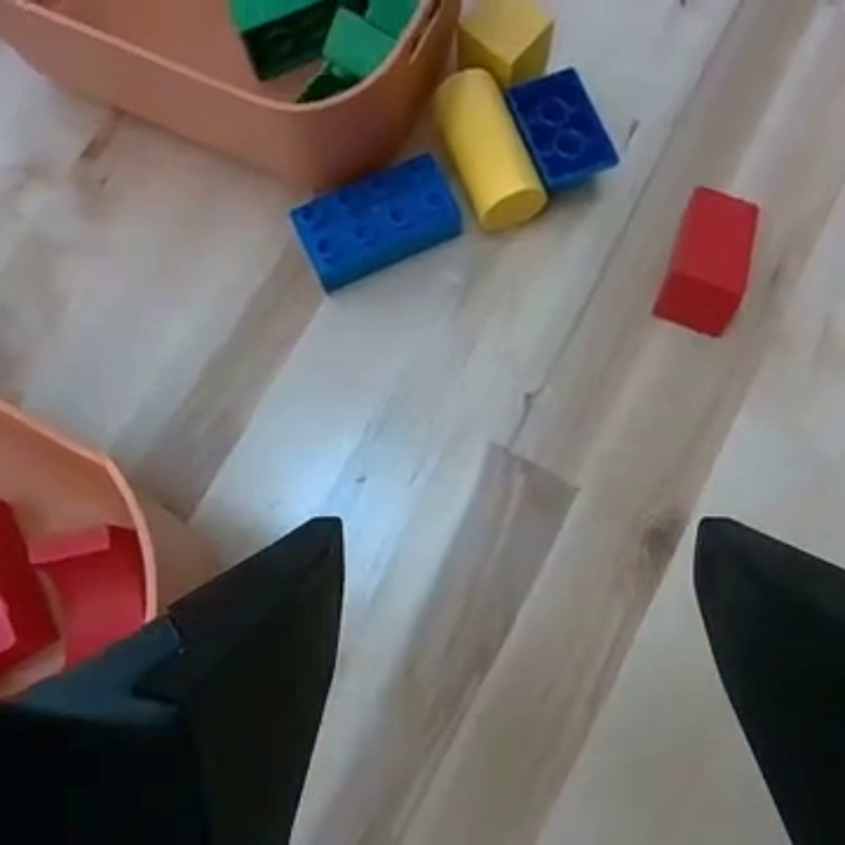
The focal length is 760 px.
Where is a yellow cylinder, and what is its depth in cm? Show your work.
Location: (480, 137)
Edges: (453, 76), (519, 224)
Span in the image = √((519 - 453)² + (224 - 76)²) = 162 px
Actual span ≈ 6.6 cm
Distance from the camera = focal length · actual span / span in the image = 760 · 6.6 / 162 = 31.0 cm
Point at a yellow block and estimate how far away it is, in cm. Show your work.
Location: (484, 43)
Edges: (458, 43), (550, 43)
Span in the image = 550 - 458 = 92 px
Actual span ≈ 3.9 cm
Distance from the camera = focal length · actual span / span in the image = 760 · 3.9 / 92 = 32.2 cm
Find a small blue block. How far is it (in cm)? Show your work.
Location: (386, 214)
Edges: (308, 252), (449, 188)
Span in the image = √((449 - 308)² + (252 - 188)²) = 155 px
Actual span ≈ 6.3 cm
Distance from the camera = focal length · actual span / span in the image = 760 · 6.3 / 155 = 30.9 cm
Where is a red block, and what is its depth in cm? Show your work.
Location: (705, 285)
Edges: (675, 251), (746, 273)
Span in the image = √((746 - 675)² + (273 - 251)²) = 74 px
Actual span ≈ 3.0 cm
Distance from the camera = focal length · actual span / span in the image = 760 · 3.0 / 74 = 30.8 cm
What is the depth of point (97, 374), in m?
0.32
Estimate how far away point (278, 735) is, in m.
0.08
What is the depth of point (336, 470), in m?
0.30
